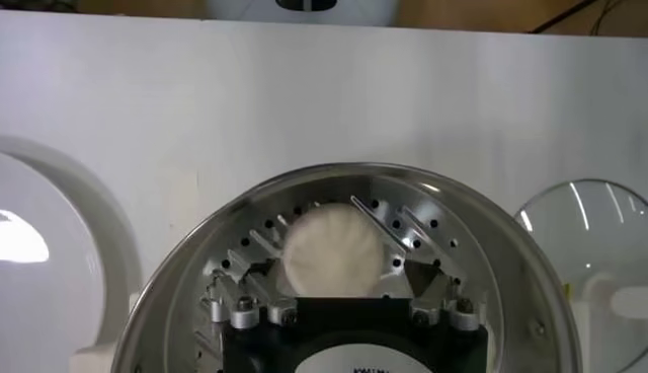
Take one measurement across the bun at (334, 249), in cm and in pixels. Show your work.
Real span ≈ 7.2 cm
Edge pixels: (284, 249), (384, 249)
Apparent span = 384 - 284 = 100 px
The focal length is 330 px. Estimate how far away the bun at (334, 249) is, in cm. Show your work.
Distance = focal length × real span / apparent span = 330 × 7.2 / 100 = 23.8 cm
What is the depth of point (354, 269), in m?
0.23
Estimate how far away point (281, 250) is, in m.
0.26
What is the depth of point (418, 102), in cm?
42.6
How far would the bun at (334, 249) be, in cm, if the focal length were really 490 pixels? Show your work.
Distance = focal length × real span / apparent span = 490 × 7.2 / 100 = 35.3 cm
